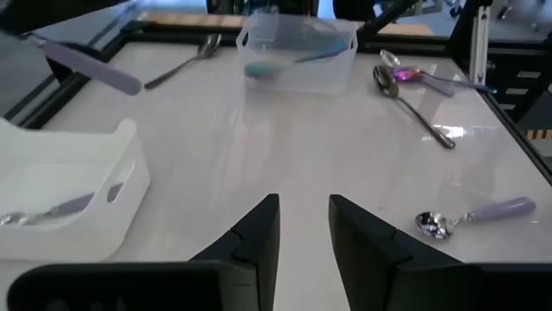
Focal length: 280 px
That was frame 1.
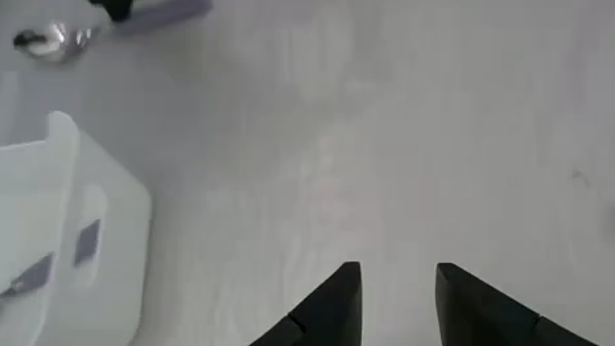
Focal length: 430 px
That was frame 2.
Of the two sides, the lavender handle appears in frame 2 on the left.
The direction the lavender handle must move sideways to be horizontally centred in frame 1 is left.
